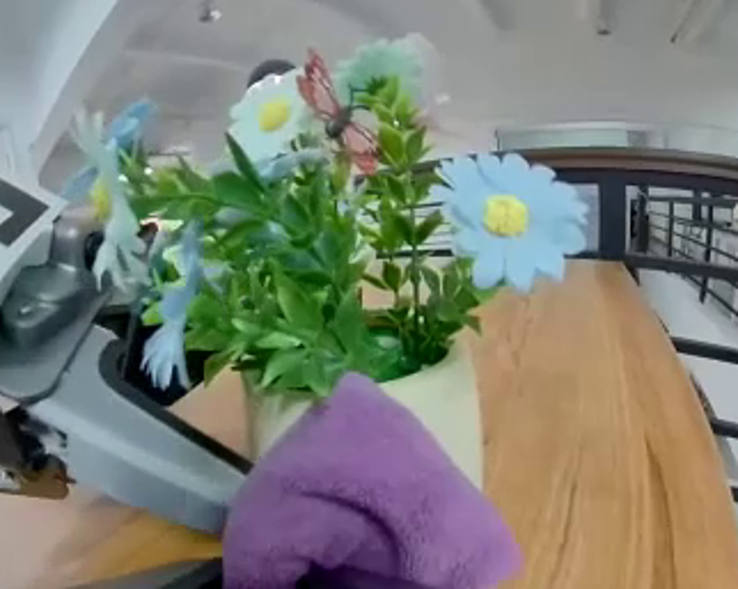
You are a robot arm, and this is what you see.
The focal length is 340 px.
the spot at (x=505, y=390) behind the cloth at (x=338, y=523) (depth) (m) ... 0.164
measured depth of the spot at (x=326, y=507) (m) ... 0.085
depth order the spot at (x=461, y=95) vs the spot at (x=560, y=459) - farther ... spot at (x=461, y=95)
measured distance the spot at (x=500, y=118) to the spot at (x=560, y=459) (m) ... 6.936
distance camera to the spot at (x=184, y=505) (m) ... 0.093
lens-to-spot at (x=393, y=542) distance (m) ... 0.089
